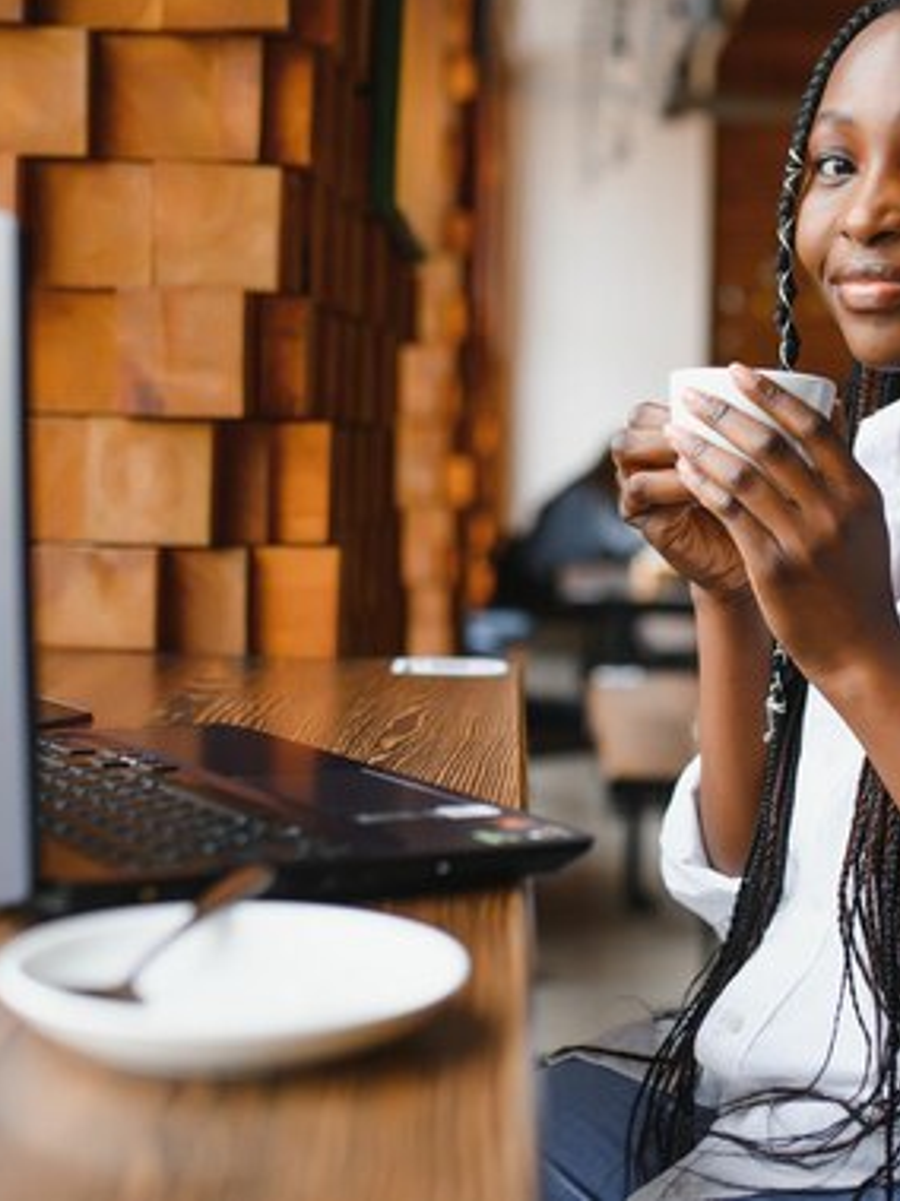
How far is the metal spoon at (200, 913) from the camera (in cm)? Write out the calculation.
Opposite edges: (92, 998), (275, 873)
Real size across the line of sight ~ 9.2 cm
Size in pixels = sqrt((275 - 92)**2 + (998 - 873)**2) = 222 px
Focal length ~ 1900 px
Distance = focal length * real size / size in pixels = 1900 * 9.2 / 222 = 78.7 cm
